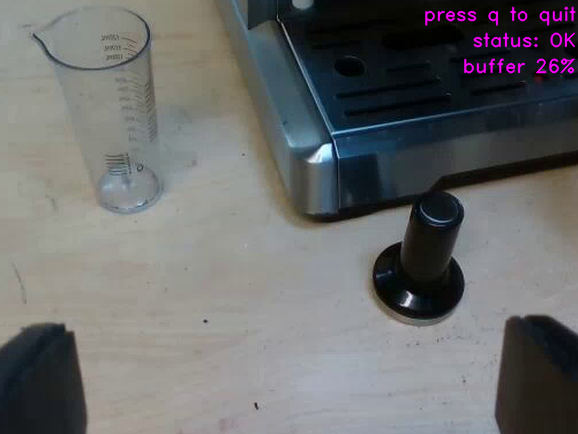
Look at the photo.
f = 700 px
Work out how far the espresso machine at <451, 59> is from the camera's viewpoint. 0.434 metres
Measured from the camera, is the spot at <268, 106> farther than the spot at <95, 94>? yes
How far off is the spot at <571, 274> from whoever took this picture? 0.404 metres
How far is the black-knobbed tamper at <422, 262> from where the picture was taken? 0.355 metres
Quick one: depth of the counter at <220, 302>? 0.383 metres
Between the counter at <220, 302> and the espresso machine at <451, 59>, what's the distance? 0.206 metres
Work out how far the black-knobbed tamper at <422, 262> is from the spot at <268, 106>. 0.136 metres
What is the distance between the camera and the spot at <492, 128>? 0.403 metres
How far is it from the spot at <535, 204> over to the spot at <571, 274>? 0.052 metres
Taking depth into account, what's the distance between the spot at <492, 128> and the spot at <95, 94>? 0.220 metres
